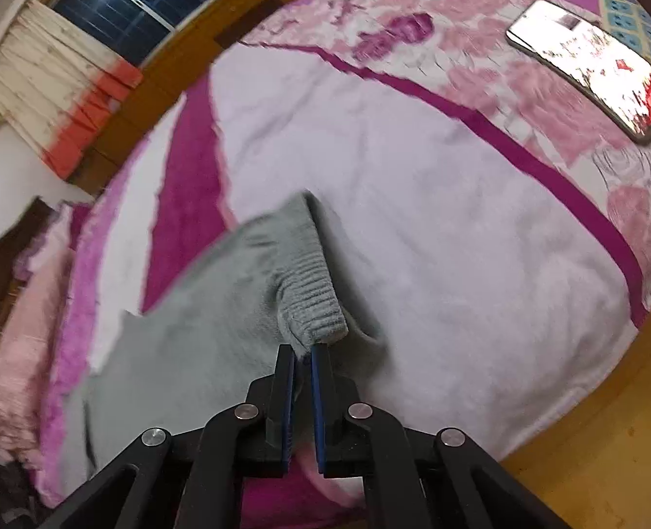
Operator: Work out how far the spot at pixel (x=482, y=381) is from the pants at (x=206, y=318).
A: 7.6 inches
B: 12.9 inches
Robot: A
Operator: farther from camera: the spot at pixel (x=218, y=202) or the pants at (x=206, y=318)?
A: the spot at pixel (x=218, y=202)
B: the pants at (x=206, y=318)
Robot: A
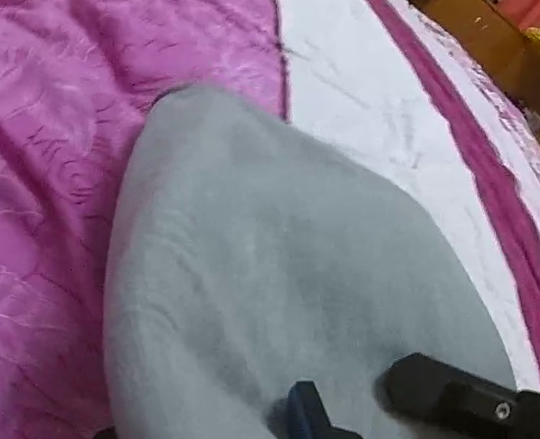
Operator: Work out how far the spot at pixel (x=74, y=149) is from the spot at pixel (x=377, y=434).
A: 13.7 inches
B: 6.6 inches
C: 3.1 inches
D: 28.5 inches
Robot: B
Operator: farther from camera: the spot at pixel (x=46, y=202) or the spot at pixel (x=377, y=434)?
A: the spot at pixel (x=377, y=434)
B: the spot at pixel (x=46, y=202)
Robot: B
